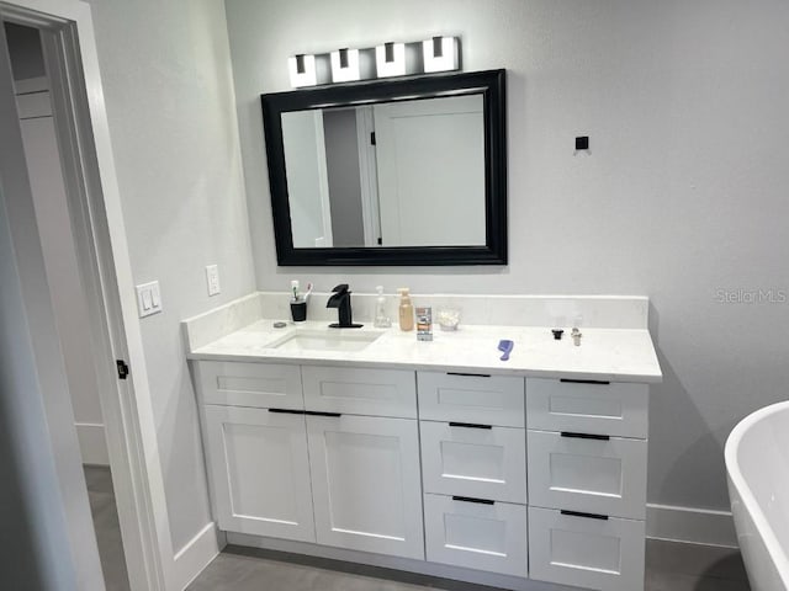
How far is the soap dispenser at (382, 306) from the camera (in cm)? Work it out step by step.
Edge pixels: (382, 286), (382, 328)
Actual size ≈ 18.5 cm
Size in the image = 328 - 286 = 42 px
Focal length ≈ 580 px
Distance = focal length * actual size / size in the image = 580 * 18.5 / 42 = 255.5 cm
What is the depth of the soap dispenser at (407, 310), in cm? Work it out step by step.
Edge pixels: (405, 288), (407, 332)
Actual size ≈ 18.7 cm
Size in the image = sqrt((407 - 405)^2 + (332 - 288)^2) = 44 px
Distance = focal length * actual size / size in the image = 580 * 18.7 / 44 = 246.5 cm
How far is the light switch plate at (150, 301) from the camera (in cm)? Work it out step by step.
Edge pixels: (146, 282), (151, 315)
Actual size ≈ 11.8 cm
Size in the image = sqrt((151 - 146)^2 + (315 - 282)^2) = 33 px
Distance = focal length * actual size / size in the image = 580 * 11.8 / 33 = 207.4 cm
